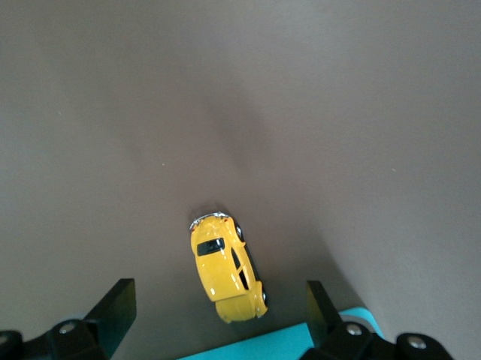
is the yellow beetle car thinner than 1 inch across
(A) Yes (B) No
(B)
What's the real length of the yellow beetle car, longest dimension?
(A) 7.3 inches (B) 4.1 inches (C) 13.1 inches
(B)
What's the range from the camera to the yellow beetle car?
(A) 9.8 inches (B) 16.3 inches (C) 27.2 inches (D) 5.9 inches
(A)
